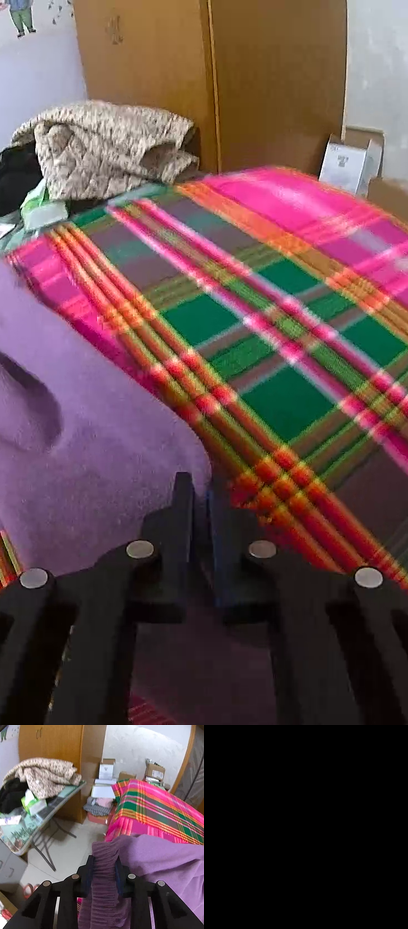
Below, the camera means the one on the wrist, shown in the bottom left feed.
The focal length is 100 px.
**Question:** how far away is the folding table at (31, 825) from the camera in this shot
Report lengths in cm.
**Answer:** 32.0 cm

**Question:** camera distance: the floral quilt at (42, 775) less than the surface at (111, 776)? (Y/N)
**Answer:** Y

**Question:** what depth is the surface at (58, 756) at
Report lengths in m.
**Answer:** 0.545 m

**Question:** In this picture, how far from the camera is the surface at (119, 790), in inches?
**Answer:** 17.0 in

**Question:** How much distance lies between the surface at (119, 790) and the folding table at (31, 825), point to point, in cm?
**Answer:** 42.0 cm

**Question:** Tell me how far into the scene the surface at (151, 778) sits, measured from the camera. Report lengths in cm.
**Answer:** 84.6 cm

